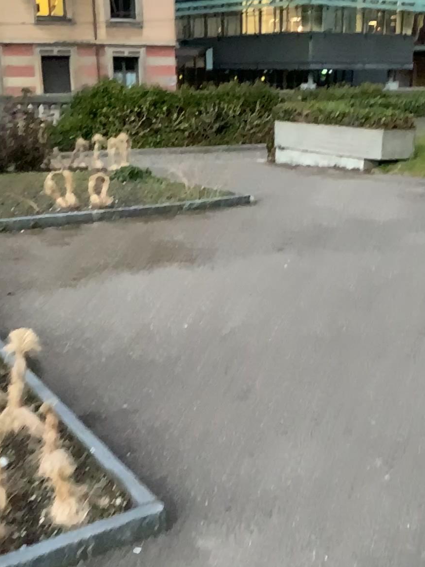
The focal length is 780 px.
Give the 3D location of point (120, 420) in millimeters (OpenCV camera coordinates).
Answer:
(-387, 581, 3297)

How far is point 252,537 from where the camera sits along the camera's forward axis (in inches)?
96.2

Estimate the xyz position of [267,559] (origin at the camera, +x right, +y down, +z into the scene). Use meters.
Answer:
(0.17, 0.84, 2.33)

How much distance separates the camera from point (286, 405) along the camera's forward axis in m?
3.40

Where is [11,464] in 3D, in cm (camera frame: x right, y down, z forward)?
(-73, 65, 282)

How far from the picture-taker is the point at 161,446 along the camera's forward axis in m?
3.06

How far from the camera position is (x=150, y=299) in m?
4.92

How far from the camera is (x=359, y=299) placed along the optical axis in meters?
4.77

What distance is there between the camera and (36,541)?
2.36 meters

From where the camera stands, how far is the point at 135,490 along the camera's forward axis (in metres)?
2.66

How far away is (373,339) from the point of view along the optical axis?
13.5 feet

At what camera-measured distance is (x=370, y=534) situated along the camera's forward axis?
242 cm
